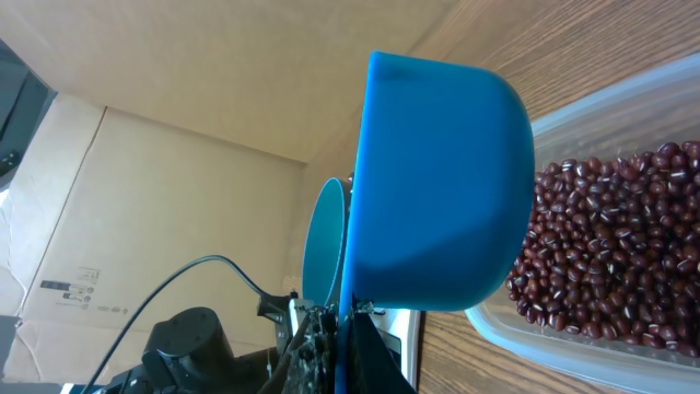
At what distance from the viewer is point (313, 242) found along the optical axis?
0.49 m

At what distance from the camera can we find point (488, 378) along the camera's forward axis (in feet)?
0.89

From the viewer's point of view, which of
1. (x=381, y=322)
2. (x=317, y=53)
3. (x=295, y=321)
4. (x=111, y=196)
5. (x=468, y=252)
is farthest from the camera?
(x=111, y=196)

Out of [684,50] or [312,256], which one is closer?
[684,50]

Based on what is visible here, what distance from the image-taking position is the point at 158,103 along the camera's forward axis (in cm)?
100.4

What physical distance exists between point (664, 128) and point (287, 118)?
872 millimetres

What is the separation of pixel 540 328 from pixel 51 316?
4.392 feet

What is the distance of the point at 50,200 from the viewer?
3.628 ft

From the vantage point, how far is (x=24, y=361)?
1017 millimetres

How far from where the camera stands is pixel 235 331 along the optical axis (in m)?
1.16

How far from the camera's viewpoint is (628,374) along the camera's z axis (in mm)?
121

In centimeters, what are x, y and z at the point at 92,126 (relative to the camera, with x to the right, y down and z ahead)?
(-85.0, -23.0, 117.5)

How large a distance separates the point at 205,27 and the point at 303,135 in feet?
1.45

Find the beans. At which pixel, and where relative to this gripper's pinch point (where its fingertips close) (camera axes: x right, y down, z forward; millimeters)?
[602,241], offset (130, -11, 85)

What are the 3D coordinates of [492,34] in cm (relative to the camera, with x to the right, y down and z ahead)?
(15.0, -16.6, 36.3)

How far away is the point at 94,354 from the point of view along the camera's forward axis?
3.470ft

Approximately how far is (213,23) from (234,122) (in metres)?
0.45

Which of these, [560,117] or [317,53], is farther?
[317,53]
